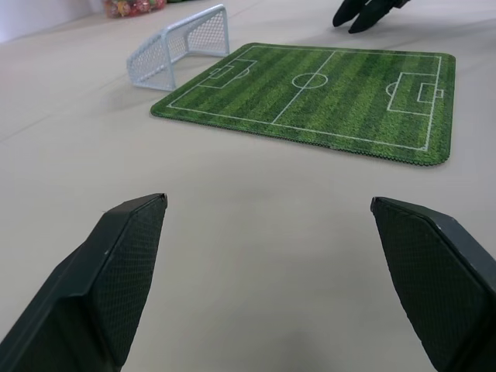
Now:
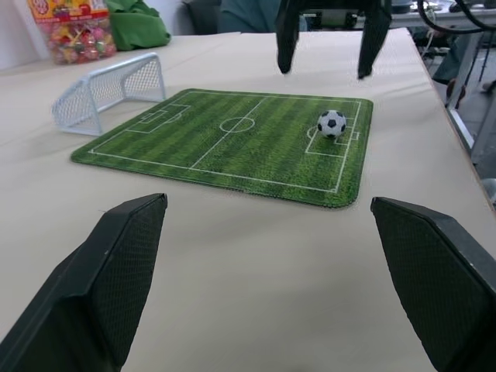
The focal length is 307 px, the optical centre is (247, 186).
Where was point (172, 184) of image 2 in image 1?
[257, 138]
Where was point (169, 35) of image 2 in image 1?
out of view
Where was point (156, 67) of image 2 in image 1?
[221, 20]
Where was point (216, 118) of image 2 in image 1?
[286, 74]
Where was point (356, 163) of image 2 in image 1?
[444, 122]
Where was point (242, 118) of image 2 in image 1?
[313, 74]
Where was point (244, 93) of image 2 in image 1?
[310, 47]
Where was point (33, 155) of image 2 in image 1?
[115, 109]
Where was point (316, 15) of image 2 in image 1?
out of view
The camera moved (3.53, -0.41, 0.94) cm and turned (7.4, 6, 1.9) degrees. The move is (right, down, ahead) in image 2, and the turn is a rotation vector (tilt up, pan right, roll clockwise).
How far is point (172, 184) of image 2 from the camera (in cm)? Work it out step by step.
Same point in image 1: (257, 138)
Lens distortion: small
Corrected for the turn = (257, 138) rotated by (-7.4, -6, -1.9) degrees = (224, 178)
Shift in x = 224 - 172 = 52 px
Pixels from centre = 224 - 247 = -23 px
Depth = (focal length · move right - pixels from centre · move ahead) / shift = (307 · 3.53 - (-23) · 0.94) / 52 = (1083.71 - (-21.62)) / 52 = 1105.33 / 52 = 21.3 cm
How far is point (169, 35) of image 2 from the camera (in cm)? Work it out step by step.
Same point in image 1: out of view, so can't triangulate
Depth ≈ 80.0 cm
